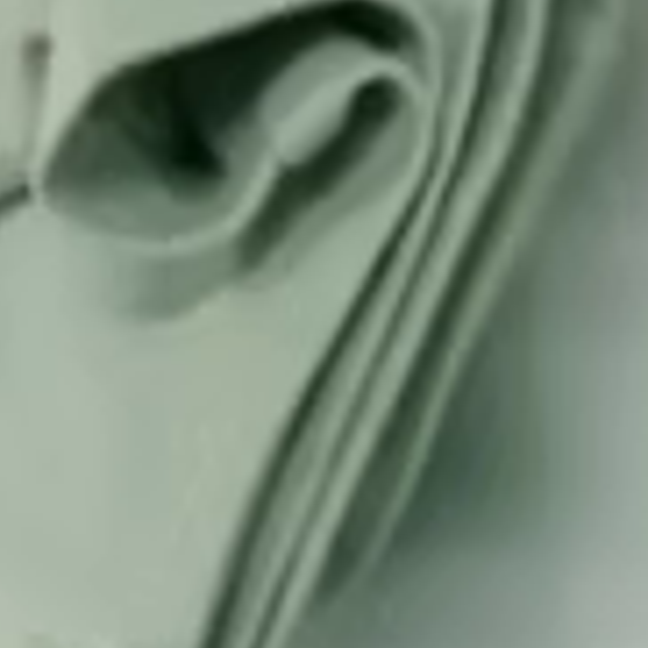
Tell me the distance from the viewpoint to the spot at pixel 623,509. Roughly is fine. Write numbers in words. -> Nine inches.
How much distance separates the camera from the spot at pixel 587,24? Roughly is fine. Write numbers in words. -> Eight inches.
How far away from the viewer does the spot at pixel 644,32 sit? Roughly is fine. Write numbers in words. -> Eight inches.
